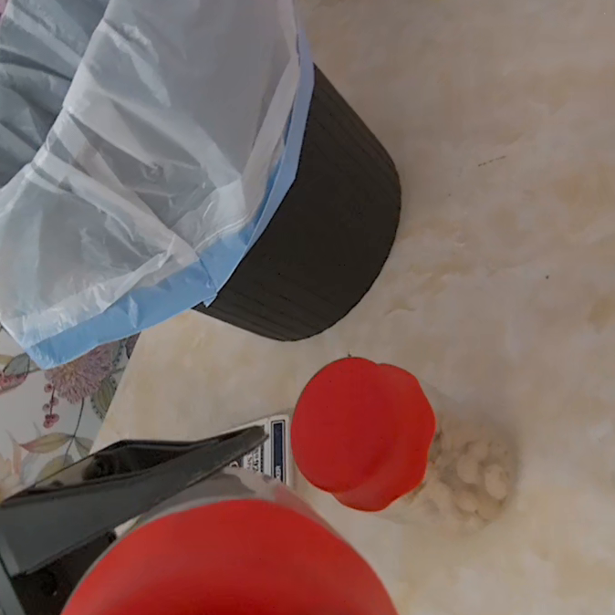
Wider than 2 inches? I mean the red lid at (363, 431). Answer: Yes
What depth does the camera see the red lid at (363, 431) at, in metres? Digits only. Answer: 0.30
